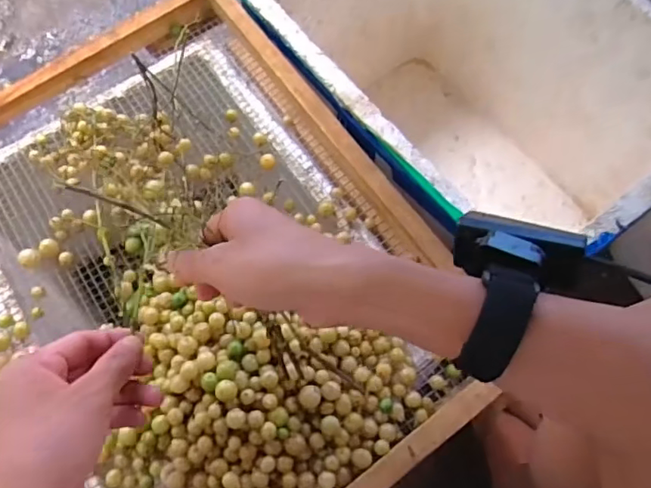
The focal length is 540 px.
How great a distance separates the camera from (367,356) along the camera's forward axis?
496mm

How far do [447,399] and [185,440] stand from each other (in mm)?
230

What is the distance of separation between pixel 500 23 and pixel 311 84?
1.200 ft

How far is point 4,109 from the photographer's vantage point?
0.597m

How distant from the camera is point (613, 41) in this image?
659 millimetres

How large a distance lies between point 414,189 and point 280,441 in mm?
267

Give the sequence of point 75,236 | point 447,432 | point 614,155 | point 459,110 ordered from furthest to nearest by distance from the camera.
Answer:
1. point 459,110
2. point 614,155
3. point 75,236
4. point 447,432

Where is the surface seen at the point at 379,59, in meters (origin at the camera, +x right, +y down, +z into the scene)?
(0.086, -0.305, 0.884)

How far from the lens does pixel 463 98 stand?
35.65 inches

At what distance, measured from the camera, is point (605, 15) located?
64.2 centimetres

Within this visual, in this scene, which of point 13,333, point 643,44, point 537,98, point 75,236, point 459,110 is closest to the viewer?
point 13,333

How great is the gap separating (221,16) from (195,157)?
189 mm

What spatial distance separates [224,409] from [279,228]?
20.9 cm

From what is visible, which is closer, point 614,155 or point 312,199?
point 312,199

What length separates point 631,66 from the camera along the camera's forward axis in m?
0.653

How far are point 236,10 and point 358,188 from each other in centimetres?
26.2

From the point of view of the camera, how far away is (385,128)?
1.807 feet

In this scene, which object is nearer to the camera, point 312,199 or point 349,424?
point 349,424

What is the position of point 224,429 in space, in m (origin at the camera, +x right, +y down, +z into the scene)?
(-0.085, 0.153, 0.445)

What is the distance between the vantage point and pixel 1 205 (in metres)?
0.568

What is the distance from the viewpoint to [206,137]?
23.50 inches

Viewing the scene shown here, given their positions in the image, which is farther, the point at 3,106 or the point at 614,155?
the point at 614,155

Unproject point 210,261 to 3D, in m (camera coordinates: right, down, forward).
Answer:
(-0.070, 0.010, 0.323)
